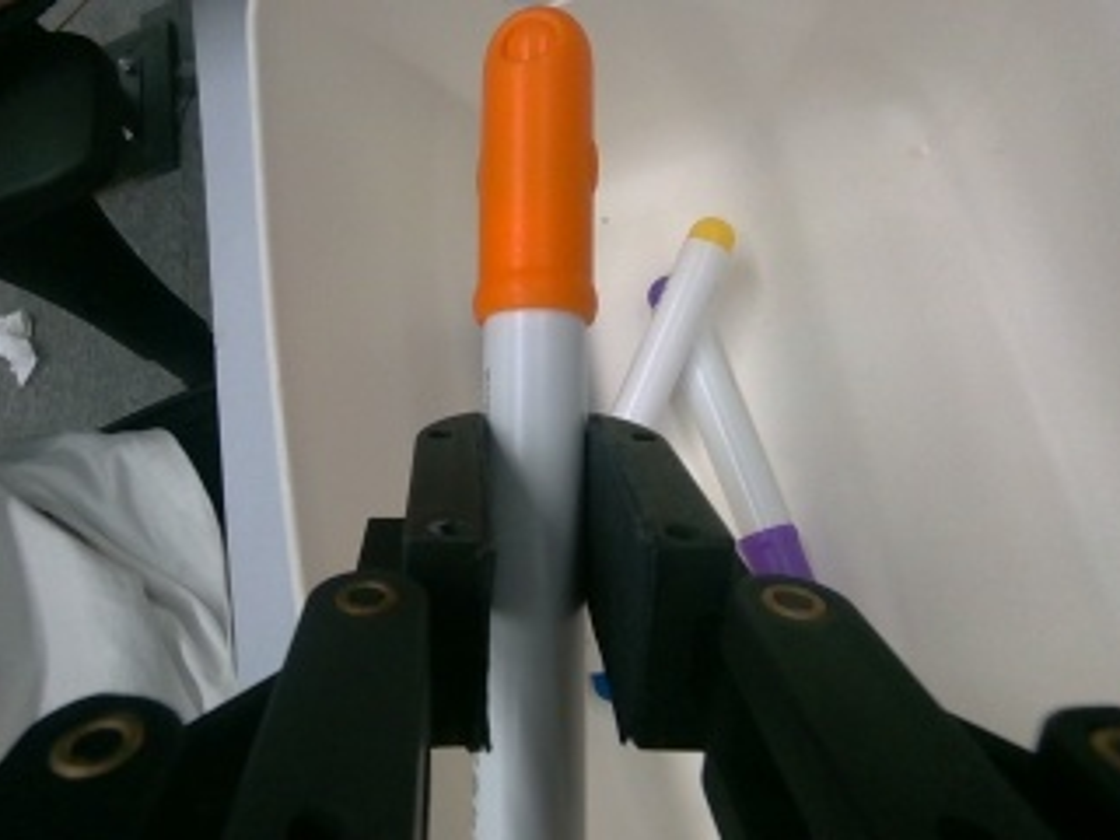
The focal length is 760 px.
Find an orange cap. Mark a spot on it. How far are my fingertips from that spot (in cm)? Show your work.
Where the fingertips would meet: at (517, 464), depth ≈ 11.2 cm
Orange cap: at (537, 152), depth ≈ 10.4 cm
Ahead = object depth − fingertip depth = 10.4 − 11.2 = -0.8 cm
Right of the fingertips ≈ 0.2 cm
Down from the fingertips ≈ -4.3 cm
Total distance = √(ahead² + right² + down²) = √((-0.8)² + 0.2² + (-4.3)²) = 4.4 cm
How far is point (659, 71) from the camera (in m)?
0.23
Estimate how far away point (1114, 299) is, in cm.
20.6
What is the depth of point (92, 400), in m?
1.23
